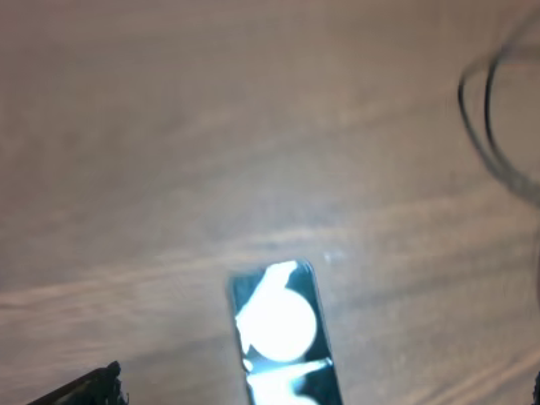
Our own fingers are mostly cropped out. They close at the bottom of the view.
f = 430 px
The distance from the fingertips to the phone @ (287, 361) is 26 centimeters.
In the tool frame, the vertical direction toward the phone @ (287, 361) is down.
